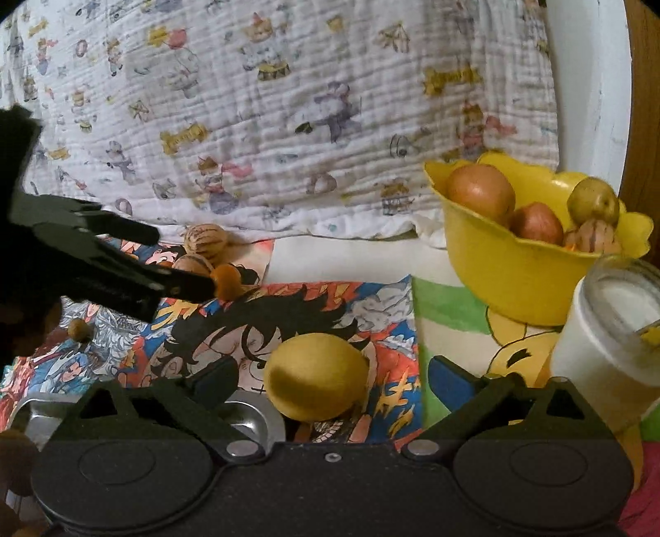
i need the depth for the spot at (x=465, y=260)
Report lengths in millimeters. 234 mm
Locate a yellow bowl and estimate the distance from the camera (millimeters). (x=516, y=289), 198 mm
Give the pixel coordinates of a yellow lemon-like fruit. (x=316, y=376)
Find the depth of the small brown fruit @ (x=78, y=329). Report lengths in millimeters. 256 mm
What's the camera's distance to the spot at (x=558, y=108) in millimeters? 238 mm
